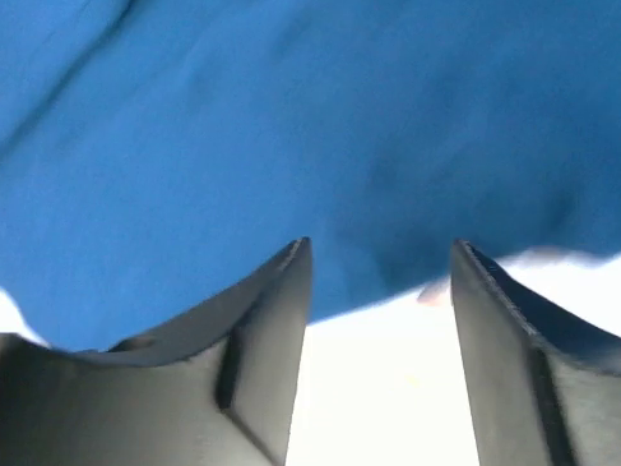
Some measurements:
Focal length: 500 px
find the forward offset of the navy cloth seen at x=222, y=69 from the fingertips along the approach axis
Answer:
The navy cloth seen at x=222, y=69: 5.5cm.
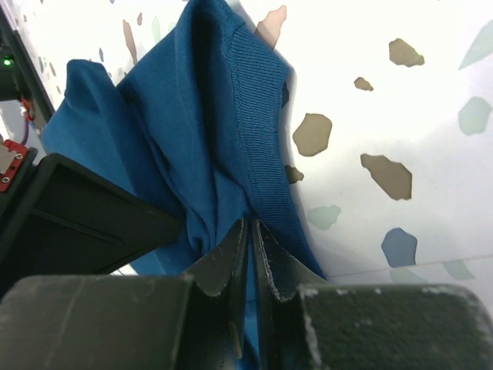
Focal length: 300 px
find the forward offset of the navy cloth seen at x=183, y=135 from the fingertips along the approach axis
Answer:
The navy cloth seen at x=183, y=135: 3.8cm.
